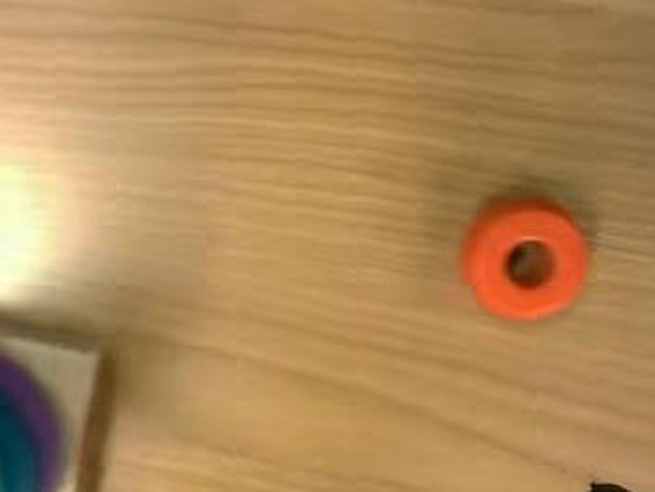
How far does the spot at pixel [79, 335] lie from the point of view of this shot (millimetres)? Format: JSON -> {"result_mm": 274}
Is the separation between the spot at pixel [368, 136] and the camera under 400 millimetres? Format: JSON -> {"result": true}
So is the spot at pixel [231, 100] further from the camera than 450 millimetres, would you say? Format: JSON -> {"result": false}
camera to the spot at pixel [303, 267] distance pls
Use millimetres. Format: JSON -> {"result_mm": 274}
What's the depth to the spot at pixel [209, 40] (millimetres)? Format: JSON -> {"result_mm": 257}
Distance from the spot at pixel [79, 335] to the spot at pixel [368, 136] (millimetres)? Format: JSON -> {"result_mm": 133}
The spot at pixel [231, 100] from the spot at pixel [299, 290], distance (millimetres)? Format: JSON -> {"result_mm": 74}
